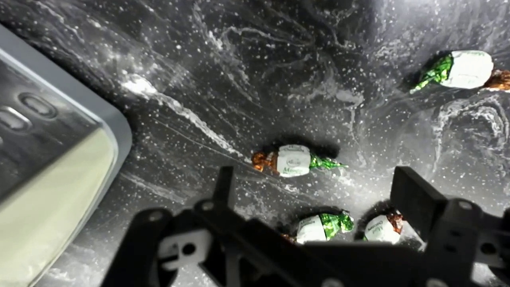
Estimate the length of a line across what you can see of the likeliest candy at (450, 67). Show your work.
Actual size ≈ 1.9 cm
Edges: (450, 53), (452, 87)
Size in pixels = √((452 - 450)² + (87 - 53)²) = 34 px
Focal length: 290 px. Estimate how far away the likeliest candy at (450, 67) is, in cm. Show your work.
Depth = focal length × actual size / size in pixels = 290 × 1.9 / 34 = 16.2 cm
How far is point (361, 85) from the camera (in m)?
0.181
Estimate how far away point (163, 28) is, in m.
0.171
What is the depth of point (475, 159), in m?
0.201
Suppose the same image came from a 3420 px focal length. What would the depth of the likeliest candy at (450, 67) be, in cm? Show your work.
Depth = focal length × actual size / size in pixels = 3420 × 1.9 / 34 = 191.1 cm
